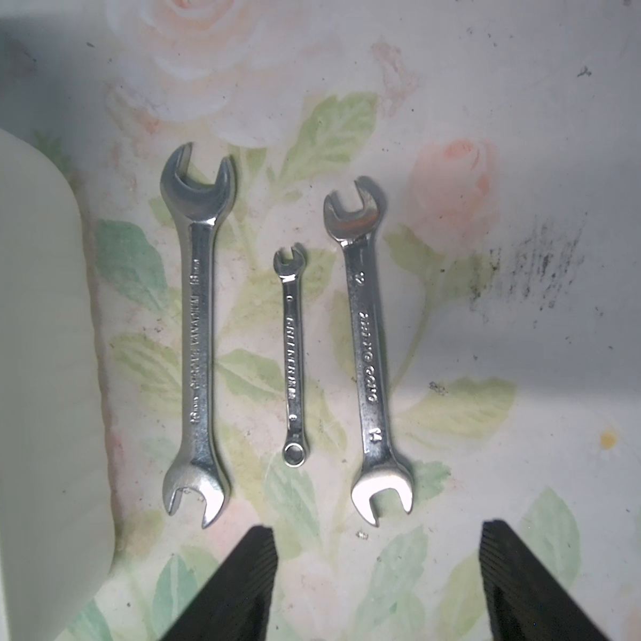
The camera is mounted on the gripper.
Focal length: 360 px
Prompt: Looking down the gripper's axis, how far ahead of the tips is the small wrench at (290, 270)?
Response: 10.5 cm

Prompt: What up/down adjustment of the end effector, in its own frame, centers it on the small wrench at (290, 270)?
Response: Up 3.4 cm

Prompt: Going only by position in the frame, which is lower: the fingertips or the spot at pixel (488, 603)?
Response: The spot at pixel (488, 603)

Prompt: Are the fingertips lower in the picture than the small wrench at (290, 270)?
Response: Yes

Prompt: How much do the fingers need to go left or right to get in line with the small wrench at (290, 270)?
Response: Left 3.8 cm

